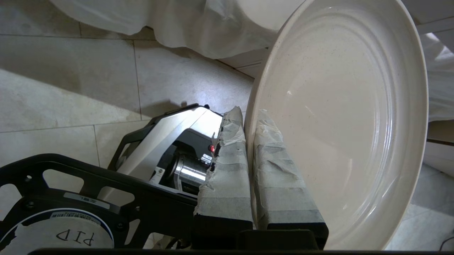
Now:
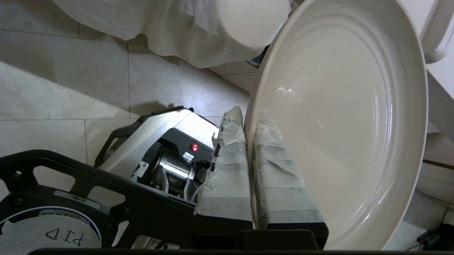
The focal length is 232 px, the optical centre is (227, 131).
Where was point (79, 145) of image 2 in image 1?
[91, 153]
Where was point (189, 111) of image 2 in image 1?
[205, 108]
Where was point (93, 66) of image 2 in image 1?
[98, 67]
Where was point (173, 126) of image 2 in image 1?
[189, 127]
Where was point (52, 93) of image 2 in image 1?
[57, 99]
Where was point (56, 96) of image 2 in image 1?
[62, 102]
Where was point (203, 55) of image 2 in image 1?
[216, 45]
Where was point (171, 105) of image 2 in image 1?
[184, 103]
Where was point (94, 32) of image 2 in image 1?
[97, 30]
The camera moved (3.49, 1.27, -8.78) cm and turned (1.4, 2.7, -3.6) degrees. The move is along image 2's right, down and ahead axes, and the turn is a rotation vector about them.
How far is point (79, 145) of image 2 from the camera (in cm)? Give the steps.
In image 1: (91, 153)
Lens distortion: small
Without the rotation = (91, 153) rotated by (-1.4, -2.7, 3.6) degrees = (74, 150)
Shift in x = 74 - 79 = -5 px, too small to triangulate
Depth by eye ≈ 98.7 cm
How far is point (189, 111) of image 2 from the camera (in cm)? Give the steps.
In image 1: (205, 108)
Lens distortion: small
Without the rotation = (205, 108) rotated by (-1.4, -2.7, 3.6) degrees = (195, 112)
Shift in x = 195 - 189 = 6 px, too small to triangulate
Depth by eye ≈ 90.6 cm
